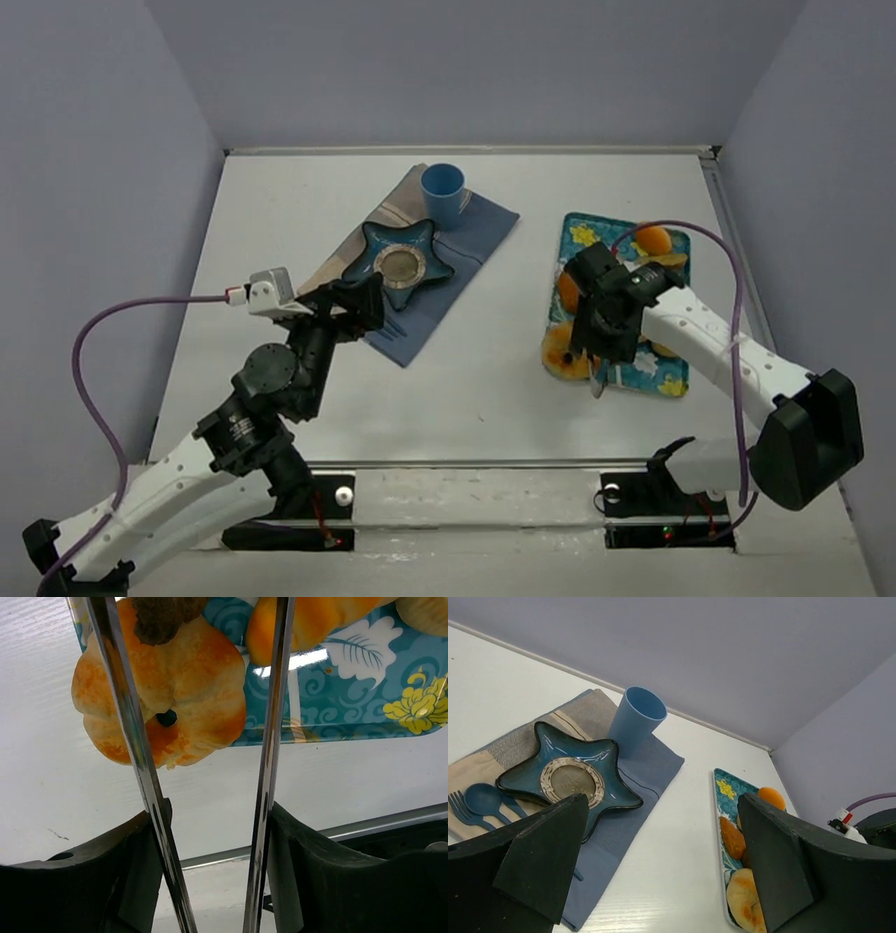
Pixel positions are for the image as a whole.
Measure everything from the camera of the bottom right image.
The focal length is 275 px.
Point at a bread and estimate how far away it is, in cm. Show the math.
Pixel: (732, 837)
Endpoints: (726, 818), (739, 859)
Apparent size = sqrt((739 - 726)**2 + (859 - 818)**2) = 43 px
Actual size ~ 9.1 cm
Depth = focal length * actual size / apparent size = 275 * 9.1 / 43 = 58.2 cm
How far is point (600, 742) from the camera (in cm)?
50.0
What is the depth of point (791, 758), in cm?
97.5
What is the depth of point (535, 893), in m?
0.094
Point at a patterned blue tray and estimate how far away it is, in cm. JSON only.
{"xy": [726, 788], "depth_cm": 70.0}
